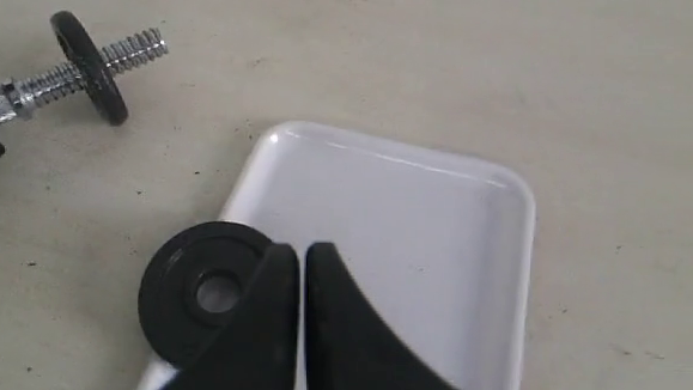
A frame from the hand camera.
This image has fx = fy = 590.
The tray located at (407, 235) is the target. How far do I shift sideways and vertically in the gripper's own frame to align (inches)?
2.8 in to the right; 5.3 in down
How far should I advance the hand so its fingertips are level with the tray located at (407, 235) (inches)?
About 9.5 in
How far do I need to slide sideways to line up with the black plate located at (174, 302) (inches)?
2.9 in to the left
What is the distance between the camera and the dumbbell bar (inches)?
About 16.9 in
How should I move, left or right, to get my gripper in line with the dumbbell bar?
Left
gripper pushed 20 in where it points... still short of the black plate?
Nope
